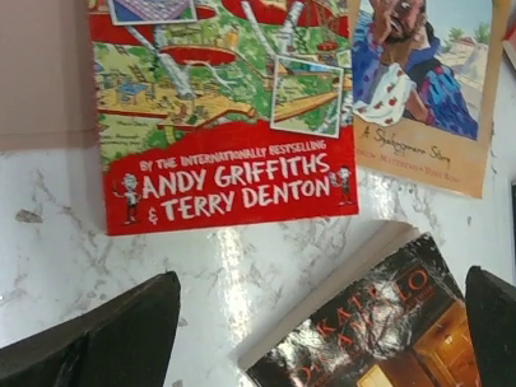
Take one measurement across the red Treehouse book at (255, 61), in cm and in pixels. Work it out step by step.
True size ≈ 12.9 cm
Edges: (95, 73), (349, 55)
Apparent size = √((349 − 95)² + (73 − 55)²) = 255 px
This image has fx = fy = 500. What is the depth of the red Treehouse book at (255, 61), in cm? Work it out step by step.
Distance from the camera = focal length × true size / apparent size = 500 × 12.9 / 255 = 25.3 cm
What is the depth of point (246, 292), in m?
0.277
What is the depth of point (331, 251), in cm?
30.3
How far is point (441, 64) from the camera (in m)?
0.326
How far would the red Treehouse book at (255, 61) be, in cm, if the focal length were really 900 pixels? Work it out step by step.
Distance from the camera = focal length × true size / apparent size = 900 × 12.9 / 255 = 45.5 cm
